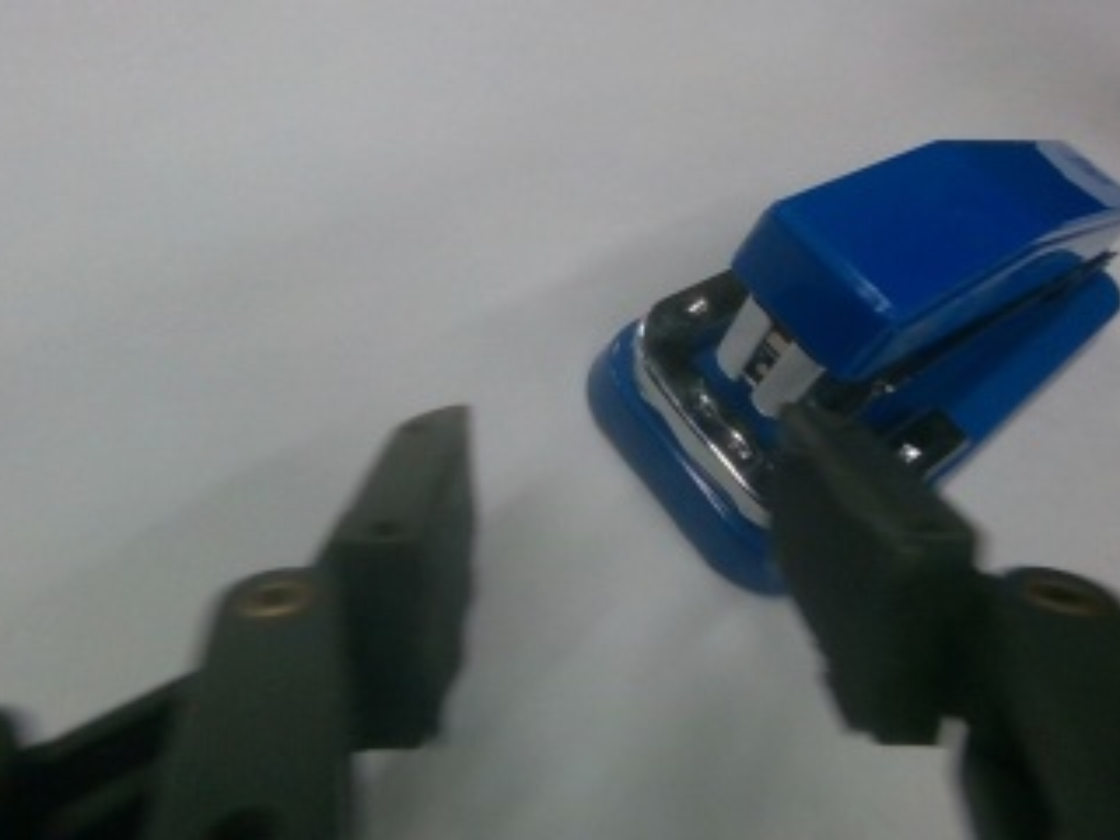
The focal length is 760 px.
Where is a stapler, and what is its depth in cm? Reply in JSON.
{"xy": [911, 292], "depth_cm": 9.9}
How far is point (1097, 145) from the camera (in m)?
0.239
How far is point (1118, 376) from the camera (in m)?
0.181
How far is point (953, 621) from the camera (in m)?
0.069
